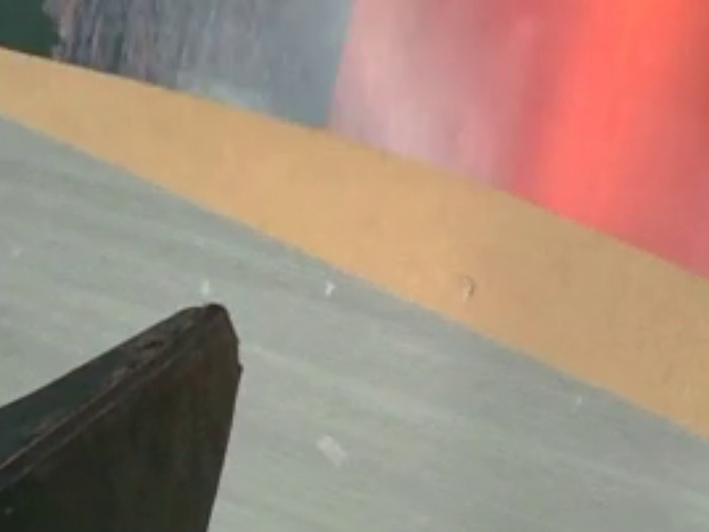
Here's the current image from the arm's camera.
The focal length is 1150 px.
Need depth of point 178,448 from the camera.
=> Approximately 138 mm.
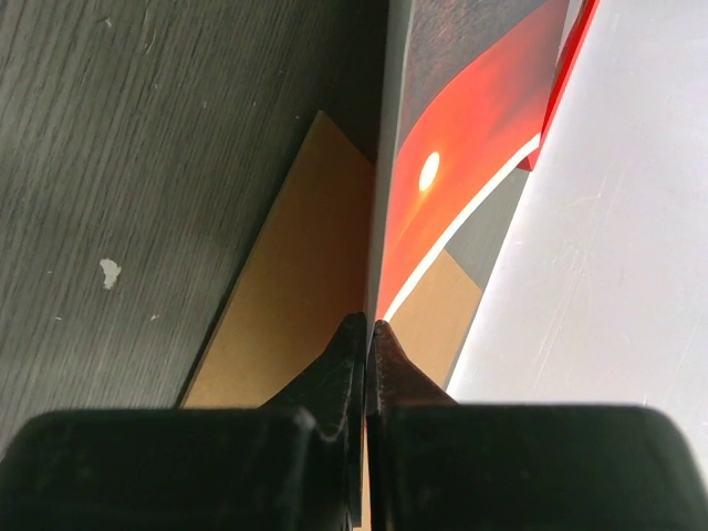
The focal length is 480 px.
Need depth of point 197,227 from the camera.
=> Approximately 180 mm.
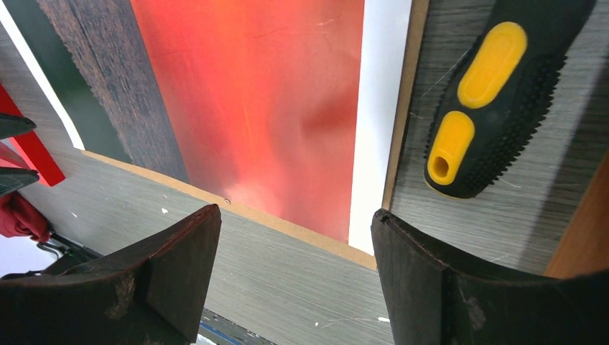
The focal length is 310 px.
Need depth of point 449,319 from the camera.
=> Approximately 73 mm.
